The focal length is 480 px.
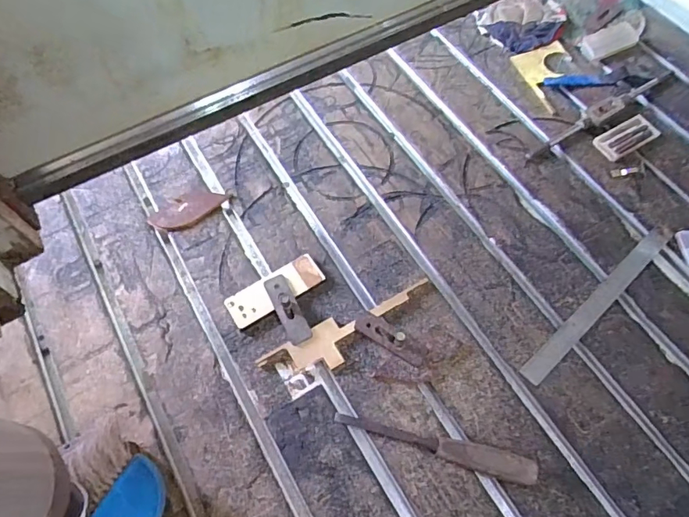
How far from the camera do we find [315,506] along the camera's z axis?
540mm

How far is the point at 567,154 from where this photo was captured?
761mm

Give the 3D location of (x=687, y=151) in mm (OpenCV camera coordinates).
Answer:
(543, -169, 761)

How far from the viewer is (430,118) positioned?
806mm

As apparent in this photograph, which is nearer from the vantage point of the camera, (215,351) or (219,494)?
(219,494)

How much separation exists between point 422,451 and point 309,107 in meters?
0.563

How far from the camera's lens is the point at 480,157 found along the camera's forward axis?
76.6 cm

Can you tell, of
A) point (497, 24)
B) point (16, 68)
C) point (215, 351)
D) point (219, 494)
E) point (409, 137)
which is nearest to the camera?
point (16, 68)

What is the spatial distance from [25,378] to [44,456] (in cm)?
36.8

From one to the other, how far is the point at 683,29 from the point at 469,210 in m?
0.578

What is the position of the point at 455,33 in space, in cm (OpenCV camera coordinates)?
(20.7, -41.8, 89.3)

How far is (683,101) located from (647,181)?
18.2 cm

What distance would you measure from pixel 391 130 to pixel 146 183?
15.82 inches

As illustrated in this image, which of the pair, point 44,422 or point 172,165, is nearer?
point 44,422

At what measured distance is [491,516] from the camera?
535 mm

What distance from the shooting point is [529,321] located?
640 millimetres

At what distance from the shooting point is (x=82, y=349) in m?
0.627

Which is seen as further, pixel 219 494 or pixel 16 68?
pixel 219 494

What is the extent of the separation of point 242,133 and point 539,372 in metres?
0.572

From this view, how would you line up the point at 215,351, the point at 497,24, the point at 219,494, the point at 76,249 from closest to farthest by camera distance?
the point at 219,494 → the point at 215,351 → the point at 76,249 → the point at 497,24

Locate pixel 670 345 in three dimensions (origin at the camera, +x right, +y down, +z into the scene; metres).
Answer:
(0.421, 0.112, 0.621)

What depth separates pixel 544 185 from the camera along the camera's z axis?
0.740 m

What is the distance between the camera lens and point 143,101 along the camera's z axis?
35.3cm
